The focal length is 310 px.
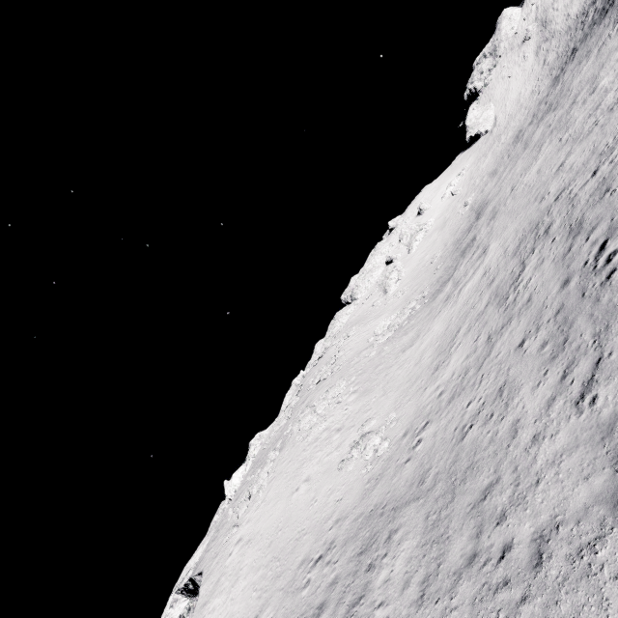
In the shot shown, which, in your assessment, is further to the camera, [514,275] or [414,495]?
[514,275]

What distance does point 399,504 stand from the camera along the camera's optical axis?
45.0 feet

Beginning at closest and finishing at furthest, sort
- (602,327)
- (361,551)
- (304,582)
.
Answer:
(602,327) < (361,551) < (304,582)

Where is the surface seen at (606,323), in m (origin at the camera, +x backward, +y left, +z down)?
(-9.63, -9.29, 0.47)

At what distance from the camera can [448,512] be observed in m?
10.7

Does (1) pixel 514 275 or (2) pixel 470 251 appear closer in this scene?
(1) pixel 514 275

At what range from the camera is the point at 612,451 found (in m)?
7.06

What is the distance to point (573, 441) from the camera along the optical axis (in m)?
8.13

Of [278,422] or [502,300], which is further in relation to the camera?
[278,422]

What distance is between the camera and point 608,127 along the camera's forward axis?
67.1 ft

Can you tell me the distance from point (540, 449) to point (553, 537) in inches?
99.7

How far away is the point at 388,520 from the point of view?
13555 mm

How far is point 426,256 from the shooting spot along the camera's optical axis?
58.5m

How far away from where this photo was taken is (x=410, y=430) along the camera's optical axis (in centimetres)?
1778

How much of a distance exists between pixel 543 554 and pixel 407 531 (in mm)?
6100

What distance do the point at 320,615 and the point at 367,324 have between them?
132 feet

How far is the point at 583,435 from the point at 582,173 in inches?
748

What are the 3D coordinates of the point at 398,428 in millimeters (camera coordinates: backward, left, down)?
(-19391, -5605, 7484)

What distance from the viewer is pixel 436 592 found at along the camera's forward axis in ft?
29.0

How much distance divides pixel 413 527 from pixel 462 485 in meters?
2.65

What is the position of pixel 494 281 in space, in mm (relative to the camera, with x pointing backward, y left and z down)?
(-21328, -12830, -1900)

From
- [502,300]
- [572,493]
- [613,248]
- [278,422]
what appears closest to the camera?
[572,493]

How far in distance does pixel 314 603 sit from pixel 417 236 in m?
66.8
